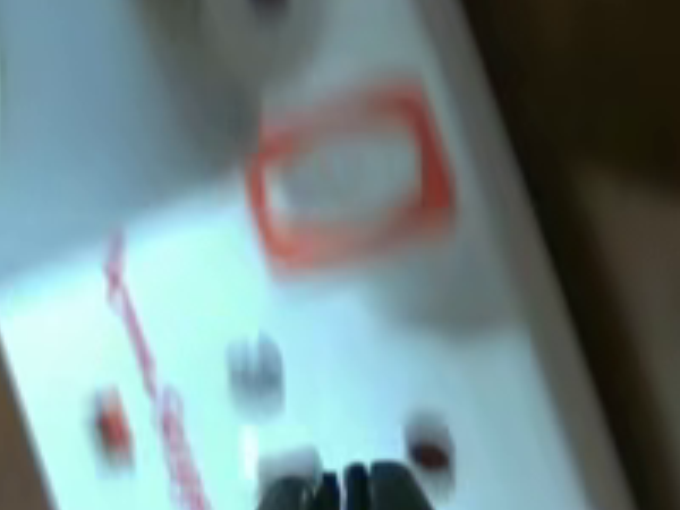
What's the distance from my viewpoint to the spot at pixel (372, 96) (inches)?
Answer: 4.7
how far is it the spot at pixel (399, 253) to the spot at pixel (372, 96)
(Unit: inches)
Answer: 0.7
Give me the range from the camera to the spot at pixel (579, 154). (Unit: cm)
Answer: 13.0
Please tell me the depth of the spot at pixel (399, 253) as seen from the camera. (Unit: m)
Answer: 0.120
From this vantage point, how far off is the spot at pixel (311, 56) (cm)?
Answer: 11.8
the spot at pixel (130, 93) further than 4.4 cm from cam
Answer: yes
